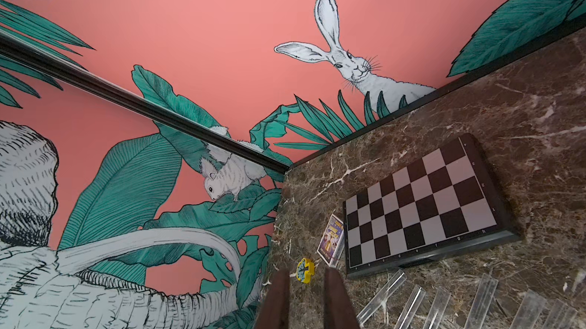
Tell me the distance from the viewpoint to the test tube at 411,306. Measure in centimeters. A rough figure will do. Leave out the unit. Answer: 37
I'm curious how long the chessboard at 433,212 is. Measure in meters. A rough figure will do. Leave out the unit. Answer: 0.27
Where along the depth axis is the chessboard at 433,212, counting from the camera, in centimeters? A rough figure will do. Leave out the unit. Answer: 37
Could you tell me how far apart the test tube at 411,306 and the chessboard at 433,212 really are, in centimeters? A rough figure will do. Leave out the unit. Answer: 13
